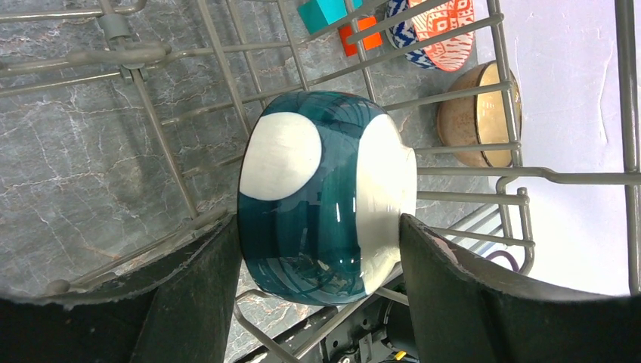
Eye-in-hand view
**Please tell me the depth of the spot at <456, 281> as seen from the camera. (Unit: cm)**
Roughly 7.7cm

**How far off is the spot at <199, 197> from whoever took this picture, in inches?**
Roughly 8.8in

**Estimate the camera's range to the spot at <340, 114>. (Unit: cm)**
Roughly 13.0cm

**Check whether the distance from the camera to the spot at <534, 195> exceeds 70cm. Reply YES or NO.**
NO

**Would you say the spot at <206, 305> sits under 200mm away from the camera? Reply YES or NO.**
YES

